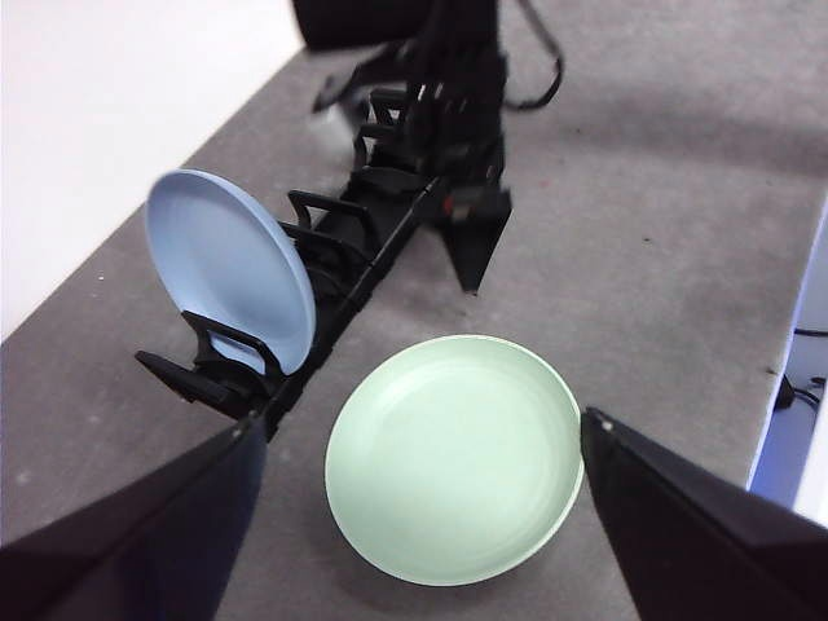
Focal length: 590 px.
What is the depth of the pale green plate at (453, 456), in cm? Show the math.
Actual size ≈ 19.8 cm
Opposite edges: (453, 335), (453, 585)
Size in pixels = 585 − 335 = 250 px
Distance from the camera = focal length × actual size ÷ size in pixels = 590 × 19.8 ÷ 250 = 46.7 cm
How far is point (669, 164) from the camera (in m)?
0.590
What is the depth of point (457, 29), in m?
0.338
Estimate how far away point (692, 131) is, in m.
0.612
